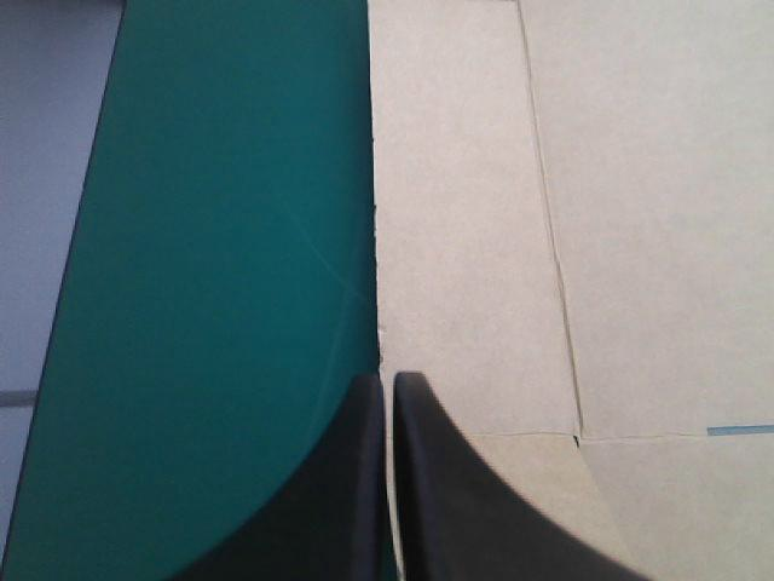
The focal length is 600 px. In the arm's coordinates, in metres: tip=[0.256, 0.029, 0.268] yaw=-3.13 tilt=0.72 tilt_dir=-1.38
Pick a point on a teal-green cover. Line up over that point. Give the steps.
Teal-green cover: at (213, 335)
Going straight down, the gripper lands at: (450, 452)
Error right in the image: about -0.134 m
Error up in the image: about 0.070 m
Image right, in the arm's axes = (cos(yaw), sin(yaw)) = (cos(-3.13), sin(-3.13)) = (-1.000, -0.012)
Image up, in the arm's axes = (-sin(yaw), cos(yaw)) = (0.012, -1.000)
Move = error right * image right + error up * image up = -0.134 * (-1.000, -0.012) + 0.070 * (0.012, -1.000) = (0.135, -0.068) m
Goal = tip + move = (0.256, 0.029) + (0.135, -0.068) = (0.391, -0.039) m
Distance to move = sqrt(0.135^2 + (-0.068)^2) = 0.151 m
Already lined up (within 0.02 m)? 0.151 >= 0.02, so no
